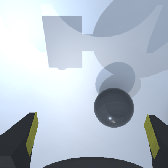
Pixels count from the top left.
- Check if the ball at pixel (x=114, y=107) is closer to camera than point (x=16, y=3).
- nope
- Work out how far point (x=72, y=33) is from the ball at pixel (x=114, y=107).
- 6.6 centimeters
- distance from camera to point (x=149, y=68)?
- 16.2 centimeters
